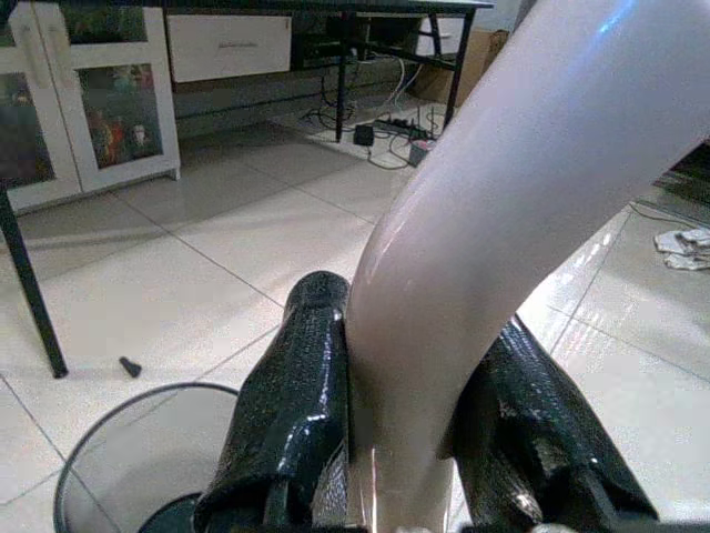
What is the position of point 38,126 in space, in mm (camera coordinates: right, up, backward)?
(-808, 350, -1158)

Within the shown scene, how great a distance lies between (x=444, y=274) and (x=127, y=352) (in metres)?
0.979

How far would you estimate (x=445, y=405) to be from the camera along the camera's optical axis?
6.6 centimetres

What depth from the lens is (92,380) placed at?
842mm

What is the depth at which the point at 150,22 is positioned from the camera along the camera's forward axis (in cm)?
124.7

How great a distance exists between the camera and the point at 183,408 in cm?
57.9

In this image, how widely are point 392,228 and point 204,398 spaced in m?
0.579

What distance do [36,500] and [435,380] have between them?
0.843 metres

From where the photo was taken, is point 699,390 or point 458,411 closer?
point 458,411

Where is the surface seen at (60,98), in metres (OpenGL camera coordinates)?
(-0.754, 0.424, -1.163)

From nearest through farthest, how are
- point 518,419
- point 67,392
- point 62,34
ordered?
point 518,419, point 67,392, point 62,34

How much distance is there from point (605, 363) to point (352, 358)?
3.656 ft

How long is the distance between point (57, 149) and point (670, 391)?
5.269 feet

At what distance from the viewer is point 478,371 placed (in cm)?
6.2

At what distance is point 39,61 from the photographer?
109.6cm

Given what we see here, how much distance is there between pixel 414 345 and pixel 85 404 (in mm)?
918

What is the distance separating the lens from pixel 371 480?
0.077 meters

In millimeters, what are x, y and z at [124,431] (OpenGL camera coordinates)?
(-277, -207, -548)

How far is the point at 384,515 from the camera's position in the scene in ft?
0.272

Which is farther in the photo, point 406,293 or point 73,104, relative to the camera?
point 73,104

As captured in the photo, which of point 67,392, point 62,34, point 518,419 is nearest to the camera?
point 518,419

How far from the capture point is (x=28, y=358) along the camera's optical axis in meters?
0.868

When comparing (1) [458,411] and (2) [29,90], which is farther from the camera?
(2) [29,90]
